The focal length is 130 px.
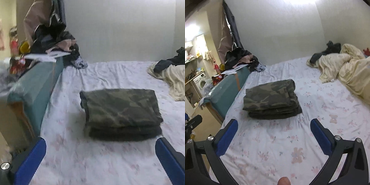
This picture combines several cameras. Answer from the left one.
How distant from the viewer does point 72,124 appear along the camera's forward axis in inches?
21.17

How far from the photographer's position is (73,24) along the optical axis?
4.458 feet

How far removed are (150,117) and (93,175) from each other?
0.956ft

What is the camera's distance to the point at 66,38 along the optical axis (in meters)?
1.058

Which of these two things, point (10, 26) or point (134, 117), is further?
point (10, 26)

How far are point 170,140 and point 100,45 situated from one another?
1.324m

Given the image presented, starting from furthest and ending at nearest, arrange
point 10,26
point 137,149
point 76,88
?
1. point 10,26
2. point 76,88
3. point 137,149

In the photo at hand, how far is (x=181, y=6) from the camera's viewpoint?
1.113 m

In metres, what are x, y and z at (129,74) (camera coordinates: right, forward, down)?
(0.338, 1.134, -0.168)

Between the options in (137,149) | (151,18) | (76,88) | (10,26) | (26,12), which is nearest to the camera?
(137,149)

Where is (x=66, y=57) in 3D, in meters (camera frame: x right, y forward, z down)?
(-0.264, 1.286, -0.366)

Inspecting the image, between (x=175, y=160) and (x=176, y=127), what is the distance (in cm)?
56.6

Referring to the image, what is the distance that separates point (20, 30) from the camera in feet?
4.066

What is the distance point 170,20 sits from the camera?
134.8cm

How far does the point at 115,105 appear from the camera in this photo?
486 millimetres

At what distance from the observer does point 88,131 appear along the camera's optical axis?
51.0 cm

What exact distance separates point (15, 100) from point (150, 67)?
1.226 meters

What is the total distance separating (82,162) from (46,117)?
26.7 cm

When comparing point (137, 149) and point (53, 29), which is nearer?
point (137, 149)

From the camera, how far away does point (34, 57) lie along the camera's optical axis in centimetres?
79.5

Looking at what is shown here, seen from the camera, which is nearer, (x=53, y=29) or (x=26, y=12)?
(x=53, y=29)

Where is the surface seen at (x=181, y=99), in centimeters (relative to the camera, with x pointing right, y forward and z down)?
(60.3, 72.7, 3.7)

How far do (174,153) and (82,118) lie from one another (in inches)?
20.45
